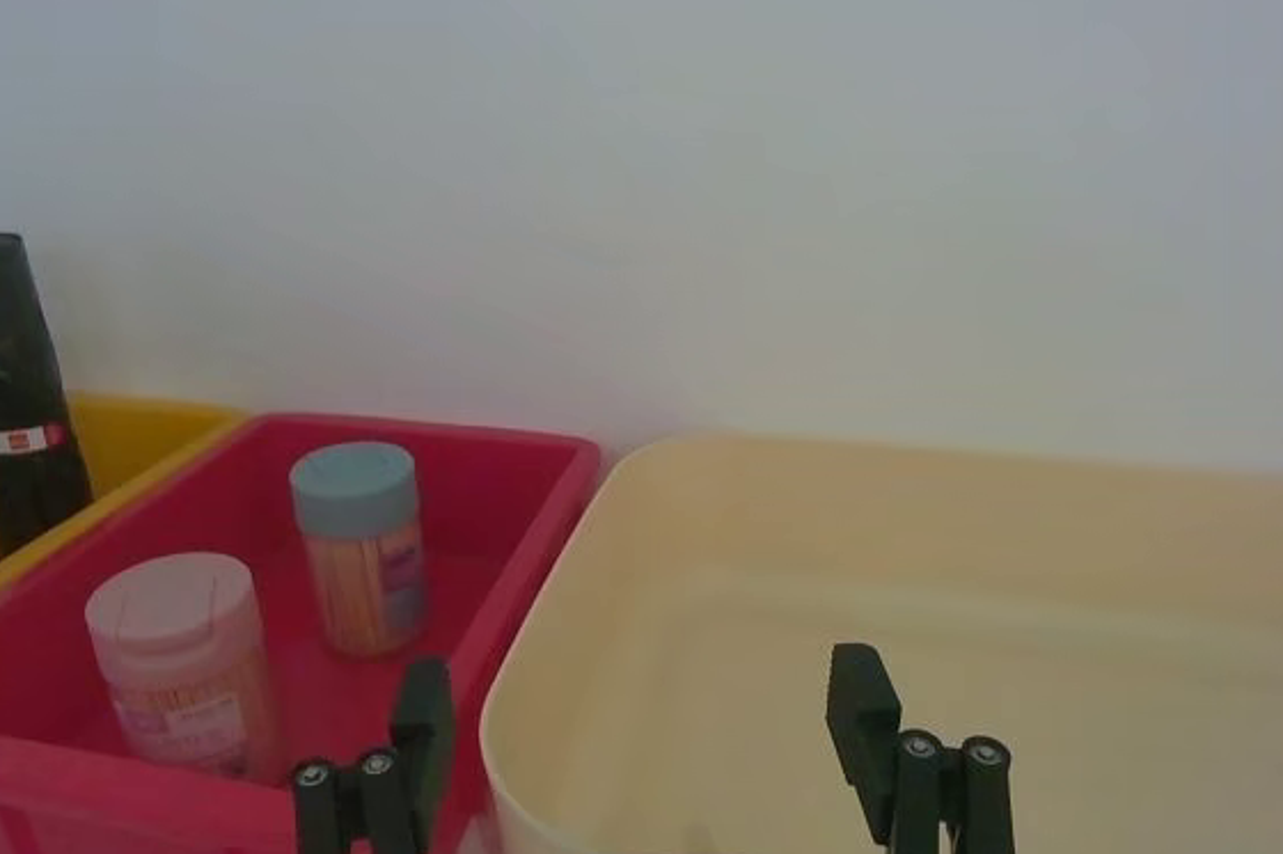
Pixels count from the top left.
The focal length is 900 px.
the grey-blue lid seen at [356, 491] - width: 45 mm.
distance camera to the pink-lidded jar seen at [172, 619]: 265 mm.
